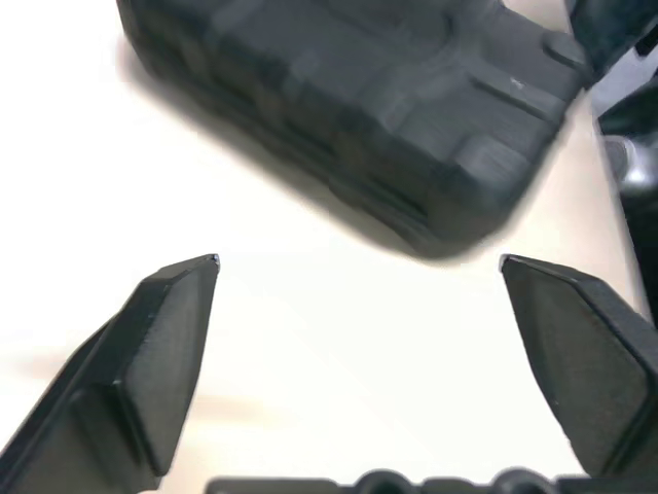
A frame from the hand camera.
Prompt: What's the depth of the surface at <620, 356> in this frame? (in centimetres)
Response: 6.4 centimetres

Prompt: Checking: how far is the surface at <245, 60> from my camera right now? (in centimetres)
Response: 19.2 centimetres

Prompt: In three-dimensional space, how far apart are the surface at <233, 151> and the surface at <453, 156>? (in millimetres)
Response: 116 millimetres

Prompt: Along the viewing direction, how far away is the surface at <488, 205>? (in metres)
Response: 0.178 metres

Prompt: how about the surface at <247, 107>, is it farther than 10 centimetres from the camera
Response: yes

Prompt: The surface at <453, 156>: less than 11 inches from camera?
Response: yes

